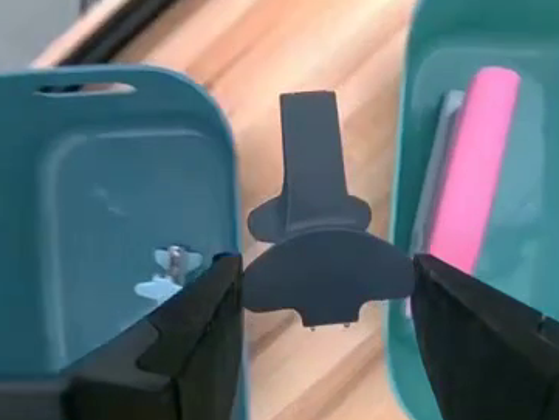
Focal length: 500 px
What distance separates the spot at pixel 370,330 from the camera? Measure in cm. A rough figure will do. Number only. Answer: 39
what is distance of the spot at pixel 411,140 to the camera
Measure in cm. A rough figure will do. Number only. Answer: 38
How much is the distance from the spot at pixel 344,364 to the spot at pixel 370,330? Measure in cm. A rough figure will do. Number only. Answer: 3
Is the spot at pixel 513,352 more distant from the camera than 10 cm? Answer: No
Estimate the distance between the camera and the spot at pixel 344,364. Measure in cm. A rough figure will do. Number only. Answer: 39
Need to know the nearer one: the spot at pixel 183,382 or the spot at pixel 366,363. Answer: spot at pixel 183,382
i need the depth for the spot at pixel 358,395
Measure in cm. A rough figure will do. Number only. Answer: 39
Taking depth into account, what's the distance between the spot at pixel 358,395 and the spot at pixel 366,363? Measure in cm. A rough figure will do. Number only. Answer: 3
